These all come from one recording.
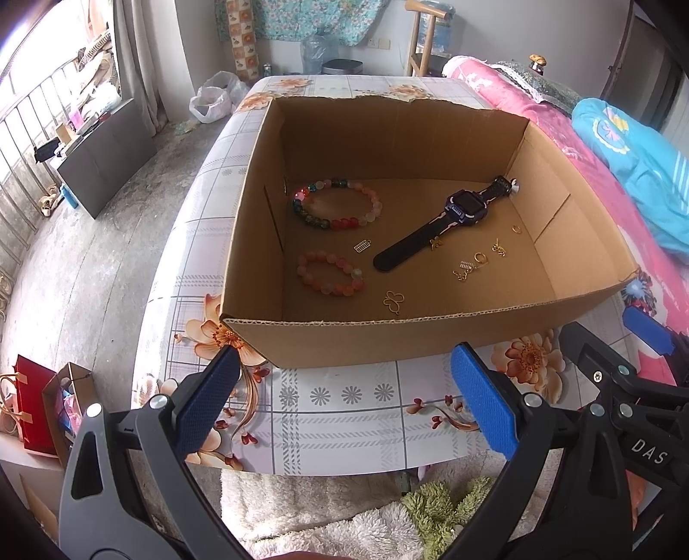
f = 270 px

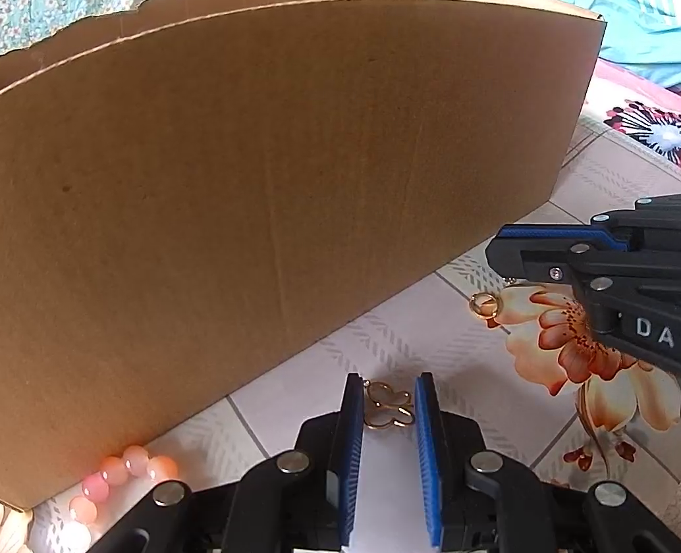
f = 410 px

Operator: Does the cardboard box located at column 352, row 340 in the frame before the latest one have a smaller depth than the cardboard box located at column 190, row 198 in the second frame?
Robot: no
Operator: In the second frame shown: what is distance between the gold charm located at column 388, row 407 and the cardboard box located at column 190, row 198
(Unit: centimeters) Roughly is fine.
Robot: 9 centimetres
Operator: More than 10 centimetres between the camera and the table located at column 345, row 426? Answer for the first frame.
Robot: yes
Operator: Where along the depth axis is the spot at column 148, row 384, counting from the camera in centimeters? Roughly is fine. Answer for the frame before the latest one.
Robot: 17 centimetres
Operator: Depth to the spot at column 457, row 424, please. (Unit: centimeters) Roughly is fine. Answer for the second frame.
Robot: 9 centimetres
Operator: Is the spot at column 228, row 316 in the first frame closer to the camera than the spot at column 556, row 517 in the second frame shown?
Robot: no
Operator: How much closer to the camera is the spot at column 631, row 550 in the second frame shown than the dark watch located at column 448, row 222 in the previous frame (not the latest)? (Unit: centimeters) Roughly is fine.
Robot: 22 centimetres
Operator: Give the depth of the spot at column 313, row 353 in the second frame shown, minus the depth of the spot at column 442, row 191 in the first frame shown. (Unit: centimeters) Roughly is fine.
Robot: -15 centimetres
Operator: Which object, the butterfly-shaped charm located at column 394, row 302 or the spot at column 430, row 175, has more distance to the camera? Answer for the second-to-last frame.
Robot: the spot at column 430, row 175
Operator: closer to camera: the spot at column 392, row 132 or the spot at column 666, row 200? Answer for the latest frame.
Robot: the spot at column 392, row 132
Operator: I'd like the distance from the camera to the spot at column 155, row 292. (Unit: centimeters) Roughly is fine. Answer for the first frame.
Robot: 23 centimetres
